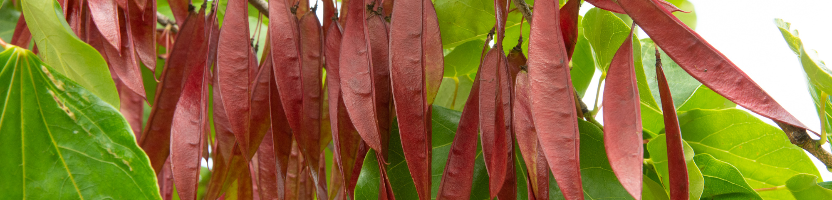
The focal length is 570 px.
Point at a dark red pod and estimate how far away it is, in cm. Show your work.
Position in the image: (172, 90)
Edges: (150, 163), (195, 13)
Apparent size = sqrt((195 - 150)^2 + (163 - 13)^2) = 157 px
Physical size: about 8.0 cm
Depth = focal length * physical size / apparent size = 570 * 8.0 / 157 = 29.0 cm
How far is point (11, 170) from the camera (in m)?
0.252
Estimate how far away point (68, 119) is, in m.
0.258
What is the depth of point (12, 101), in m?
0.266
